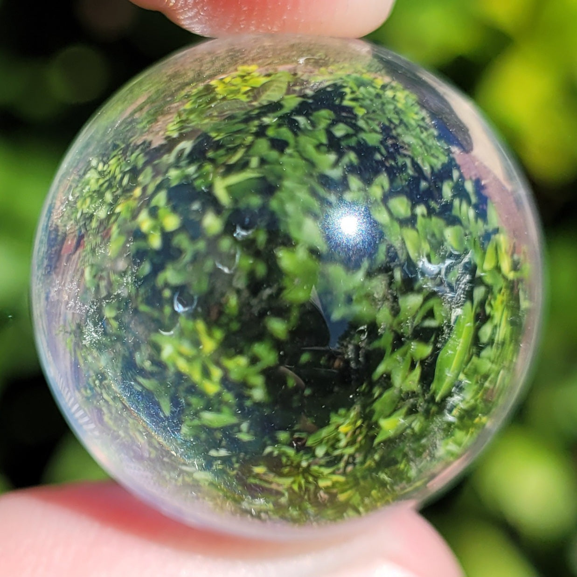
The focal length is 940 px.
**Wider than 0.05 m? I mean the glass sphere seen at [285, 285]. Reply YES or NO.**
NO

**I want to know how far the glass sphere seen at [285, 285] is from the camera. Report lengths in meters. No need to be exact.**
0.04 m

